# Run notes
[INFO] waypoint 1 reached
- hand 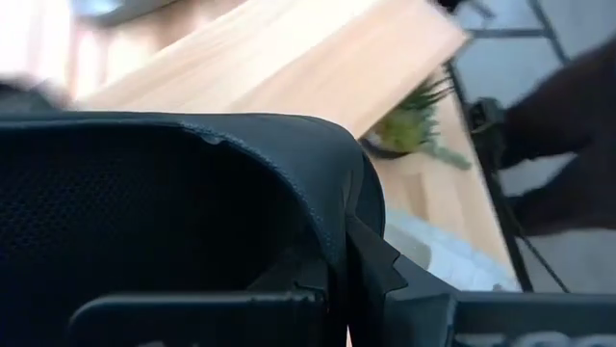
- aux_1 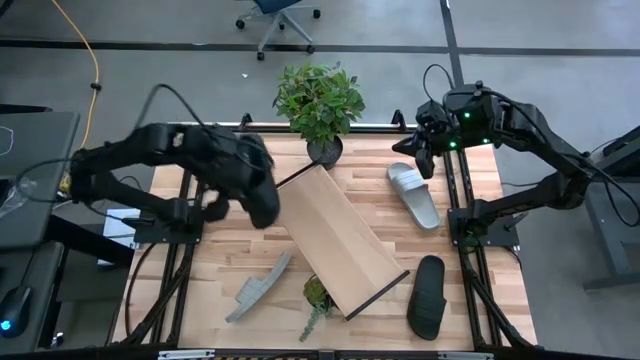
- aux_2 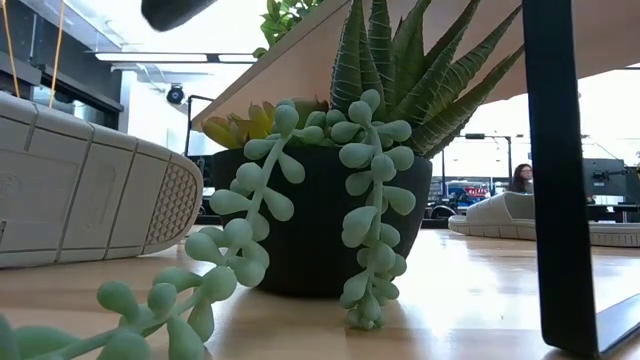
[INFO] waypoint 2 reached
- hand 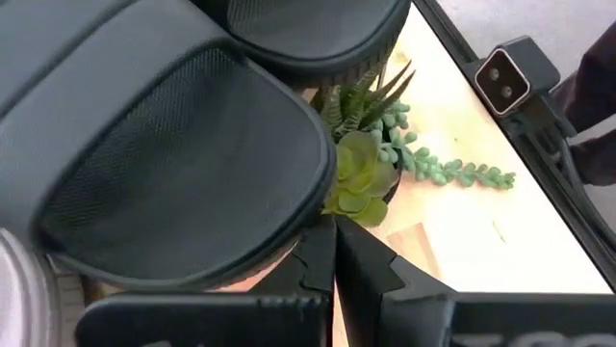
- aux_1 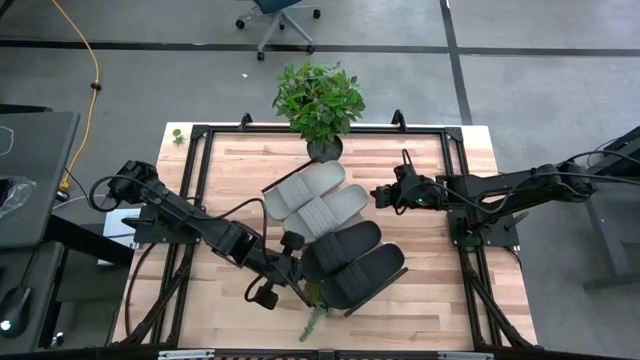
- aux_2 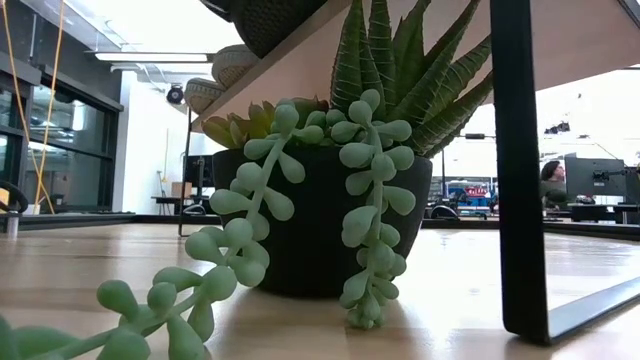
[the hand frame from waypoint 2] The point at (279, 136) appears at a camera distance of 100 millimeters.
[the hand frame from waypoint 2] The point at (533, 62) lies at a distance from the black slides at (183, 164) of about 266 millimeters.
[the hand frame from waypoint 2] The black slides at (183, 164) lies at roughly 97 millimeters from the camera.
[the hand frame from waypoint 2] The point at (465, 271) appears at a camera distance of 245 millimeters.
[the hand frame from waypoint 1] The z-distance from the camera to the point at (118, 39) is 470 millimeters.
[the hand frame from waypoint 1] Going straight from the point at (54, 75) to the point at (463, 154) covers 621 millimeters.
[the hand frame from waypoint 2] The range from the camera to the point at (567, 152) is 243 millimeters.
